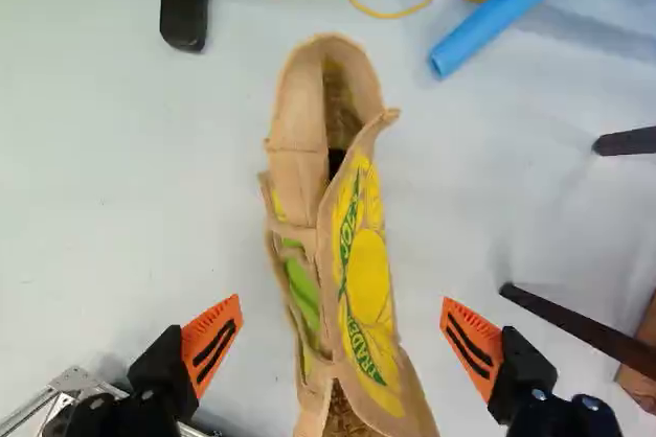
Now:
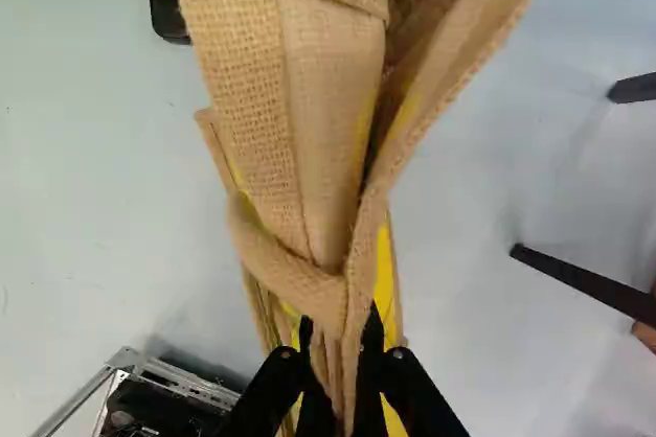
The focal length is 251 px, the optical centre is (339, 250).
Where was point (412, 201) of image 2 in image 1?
[406, 231]
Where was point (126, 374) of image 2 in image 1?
[69, 399]
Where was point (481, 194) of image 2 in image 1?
[474, 231]
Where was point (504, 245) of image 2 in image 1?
[494, 283]
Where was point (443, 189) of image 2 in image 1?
[437, 222]
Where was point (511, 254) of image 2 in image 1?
[500, 292]
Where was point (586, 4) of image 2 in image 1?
[575, 64]
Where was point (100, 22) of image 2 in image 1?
[107, 21]
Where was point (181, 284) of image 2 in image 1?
[149, 300]
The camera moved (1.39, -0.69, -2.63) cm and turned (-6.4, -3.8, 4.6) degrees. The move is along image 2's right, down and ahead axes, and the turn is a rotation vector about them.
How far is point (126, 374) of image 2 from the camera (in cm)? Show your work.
In image 1: (69, 399)
Lens distortion: too large to triangulate
Depth by eye ≈ 53.4 cm
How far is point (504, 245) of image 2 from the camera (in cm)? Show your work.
In image 1: (494, 283)
Lens distortion: small
Without the rotation = (494, 283) rotated by (6.4, 3.8, -4.6) degrees = (518, 242)
Parallax in x = 518 − 504 = 14 px
Pixels from centre = 518 − 339 = 179 px
Depth = (focal length × move right − pixels from centre × move ahead) / parallax = (251 × 1.39 − 179 × (-2.63)) / 14 = (348.89 − (-470.77)) / 14 = 819.66 / 14 = 58.5 cm
